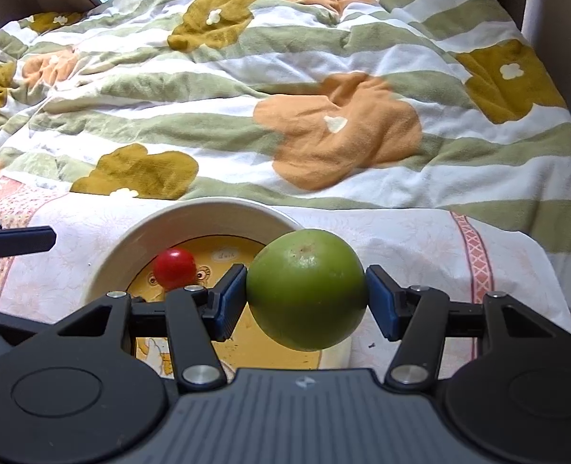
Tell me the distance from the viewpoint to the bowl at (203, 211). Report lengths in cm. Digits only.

26.4

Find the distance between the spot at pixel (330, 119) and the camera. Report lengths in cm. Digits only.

56.0

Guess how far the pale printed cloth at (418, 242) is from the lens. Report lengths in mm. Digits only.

254

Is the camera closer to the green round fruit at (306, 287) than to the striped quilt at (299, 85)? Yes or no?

Yes.

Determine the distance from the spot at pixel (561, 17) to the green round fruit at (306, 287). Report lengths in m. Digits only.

1.083

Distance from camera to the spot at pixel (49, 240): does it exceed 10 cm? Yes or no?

Yes.

